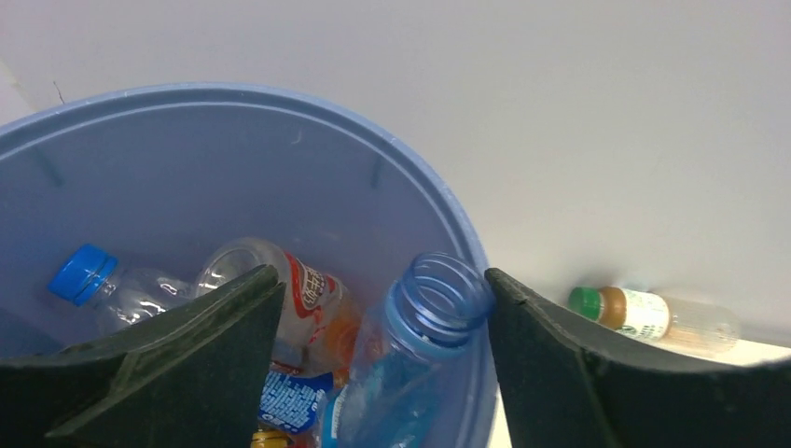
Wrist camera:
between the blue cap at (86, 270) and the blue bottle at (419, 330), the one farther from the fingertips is the blue cap.
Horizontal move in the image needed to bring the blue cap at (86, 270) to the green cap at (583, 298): right.
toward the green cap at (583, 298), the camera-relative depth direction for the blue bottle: farther
